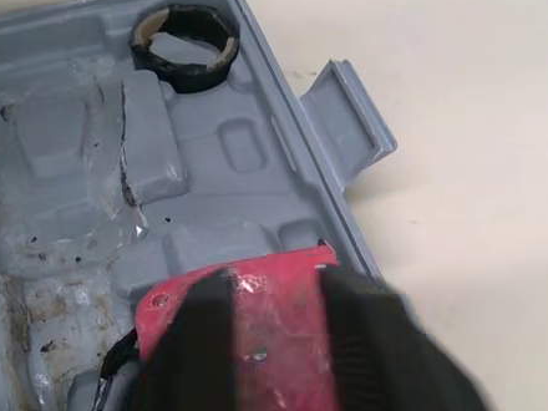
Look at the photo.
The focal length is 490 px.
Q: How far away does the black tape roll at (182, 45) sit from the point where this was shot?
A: Around 21.5 cm.
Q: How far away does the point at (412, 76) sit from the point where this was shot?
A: Around 23.5 cm.
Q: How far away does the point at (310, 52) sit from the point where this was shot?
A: Around 23.9 cm.
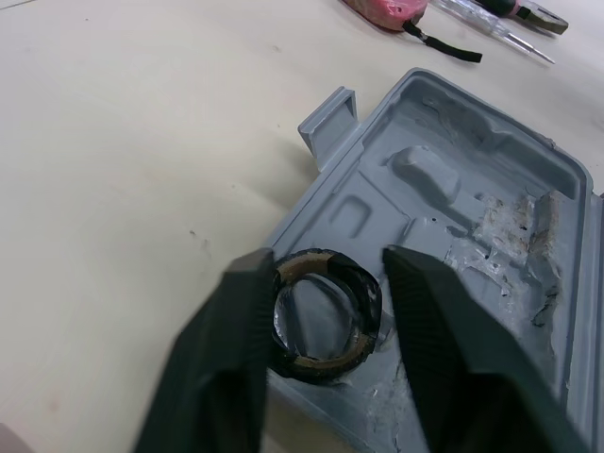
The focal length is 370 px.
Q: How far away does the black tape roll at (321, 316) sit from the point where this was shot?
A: Around 13.4 cm.
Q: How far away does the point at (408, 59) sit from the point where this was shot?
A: Around 27.3 cm.
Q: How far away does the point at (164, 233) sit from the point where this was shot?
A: Around 15.5 cm.
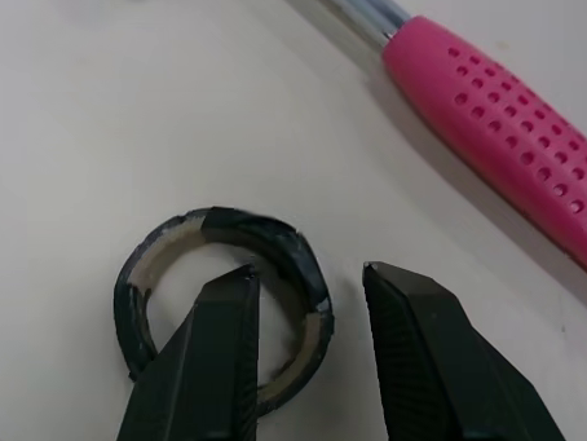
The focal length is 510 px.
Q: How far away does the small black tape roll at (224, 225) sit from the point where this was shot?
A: Around 9.9 cm.
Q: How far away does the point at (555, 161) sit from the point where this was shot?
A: Around 11.0 cm.
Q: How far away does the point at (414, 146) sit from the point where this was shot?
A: Around 12.5 cm.
